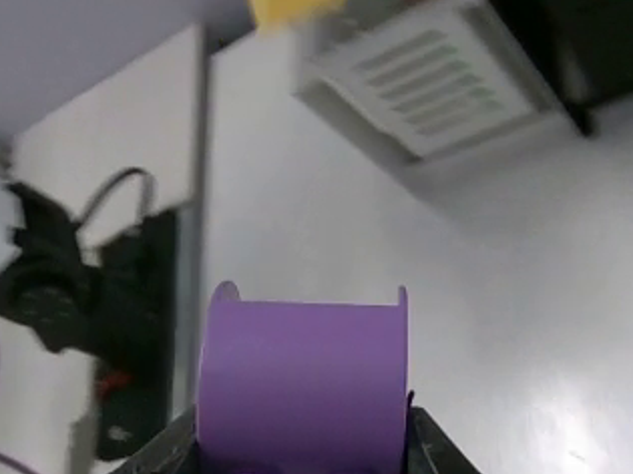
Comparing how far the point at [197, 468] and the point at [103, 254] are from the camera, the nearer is the point at [197, 468].
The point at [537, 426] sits 40 cm from the camera.
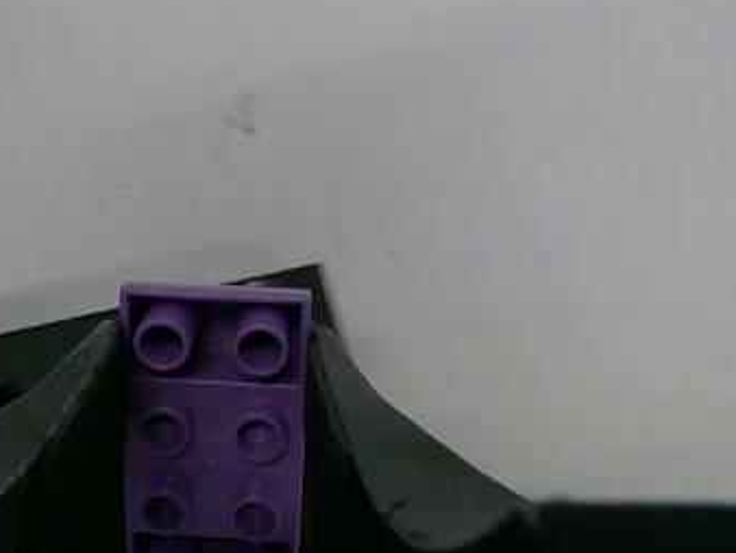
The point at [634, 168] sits 46 cm from the camera.
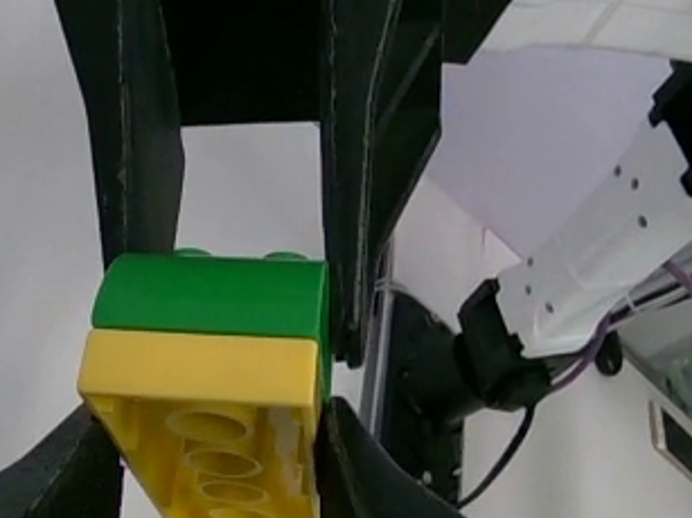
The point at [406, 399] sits 72 cm from the camera.
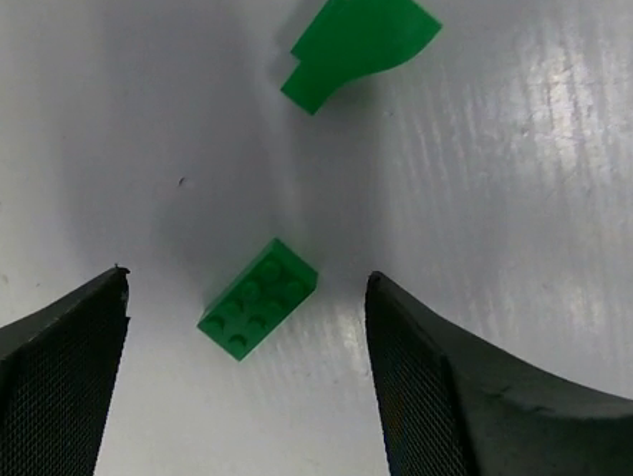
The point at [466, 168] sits 14 cm from the camera.
